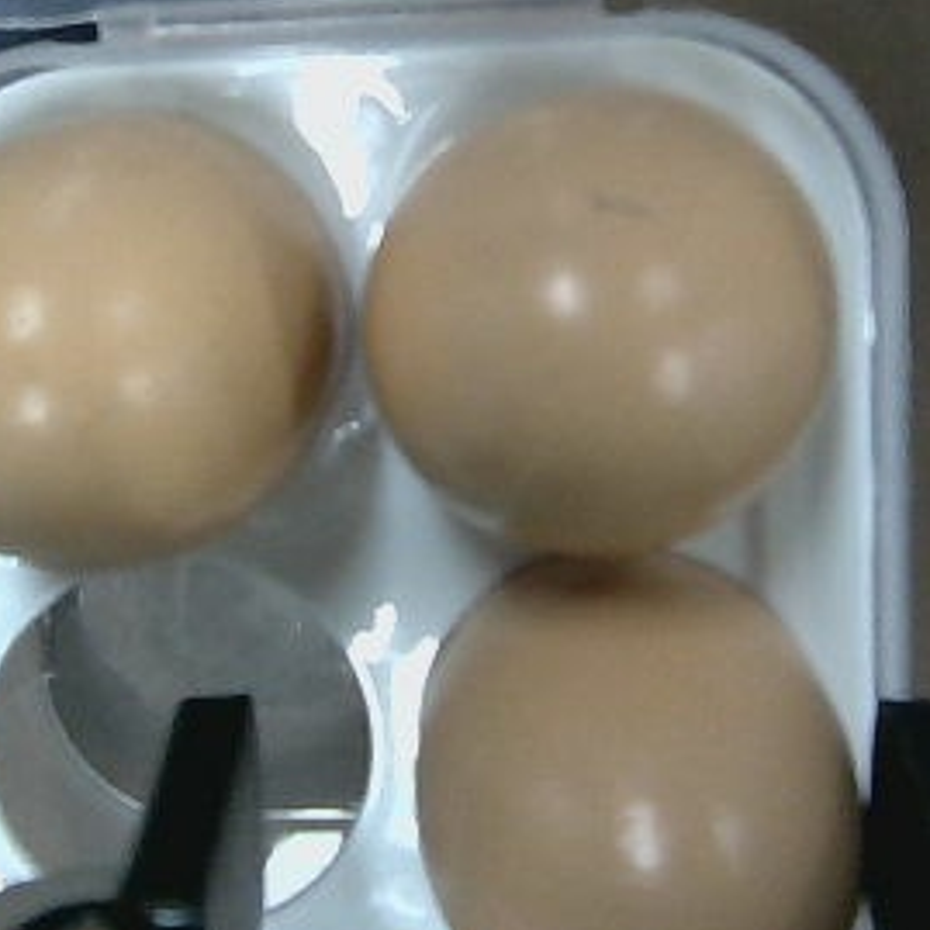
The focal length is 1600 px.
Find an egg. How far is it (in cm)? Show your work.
Pixel: (637, 779)
Opposite edges: (421, 827), (857, 813)
Span in pixels = sqrt((857 - 421)^2 + (827 - 813)^2) = 436 px
Physical span: about 3.9 cm
Depth = focal length * physical span / span in pixels = 1600 * 3.9 / 436 = 14.3 cm
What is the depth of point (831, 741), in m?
0.144
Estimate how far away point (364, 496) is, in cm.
17.0
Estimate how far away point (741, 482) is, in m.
0.138
